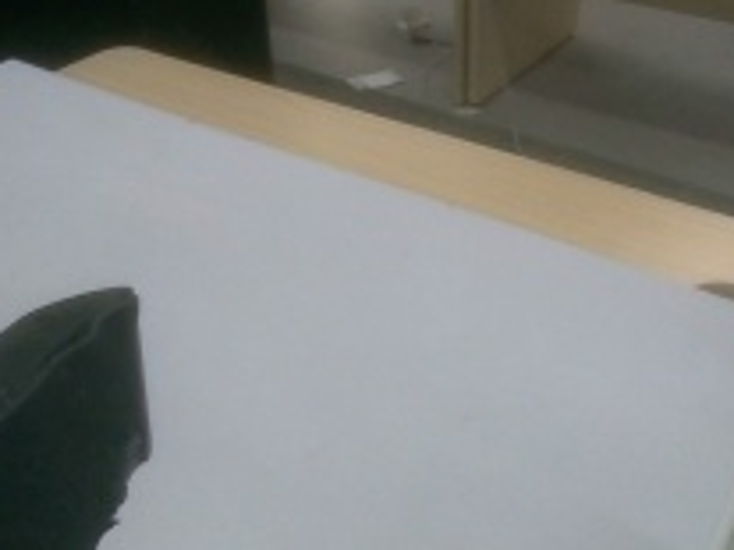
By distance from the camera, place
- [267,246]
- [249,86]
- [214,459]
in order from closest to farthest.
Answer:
[214,459], [267,246], [249,86]

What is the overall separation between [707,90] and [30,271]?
6.207 feet

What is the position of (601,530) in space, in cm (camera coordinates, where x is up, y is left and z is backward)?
(-8.8, -8.1, -26.1)

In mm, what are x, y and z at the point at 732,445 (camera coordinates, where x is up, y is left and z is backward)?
(-65, -139, -284)

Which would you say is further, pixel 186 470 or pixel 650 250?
pixel 650 250

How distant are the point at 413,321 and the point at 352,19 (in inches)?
85.20

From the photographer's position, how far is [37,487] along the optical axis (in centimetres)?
7.1

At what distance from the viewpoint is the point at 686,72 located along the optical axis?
2.00 meters

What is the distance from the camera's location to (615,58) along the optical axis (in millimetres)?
2074

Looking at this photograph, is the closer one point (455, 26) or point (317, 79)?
point (455, 26)

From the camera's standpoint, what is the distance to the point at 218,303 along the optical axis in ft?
1.22

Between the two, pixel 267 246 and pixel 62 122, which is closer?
pixel 267 246

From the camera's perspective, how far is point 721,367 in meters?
0.31

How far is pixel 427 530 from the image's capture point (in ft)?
0.88

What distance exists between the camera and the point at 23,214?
442 millimetres

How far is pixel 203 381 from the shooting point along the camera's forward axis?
333 millimetres

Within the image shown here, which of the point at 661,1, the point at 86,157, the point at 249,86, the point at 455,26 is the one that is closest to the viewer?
the point at 86,157

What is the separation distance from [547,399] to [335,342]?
0.10 meters

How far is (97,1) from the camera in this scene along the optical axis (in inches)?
59.24

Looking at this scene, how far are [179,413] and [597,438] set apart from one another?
16.7cm

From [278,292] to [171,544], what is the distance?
0.14 metres

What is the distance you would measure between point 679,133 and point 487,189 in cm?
146.4

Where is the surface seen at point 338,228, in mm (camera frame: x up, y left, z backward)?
(25, 14, -414)
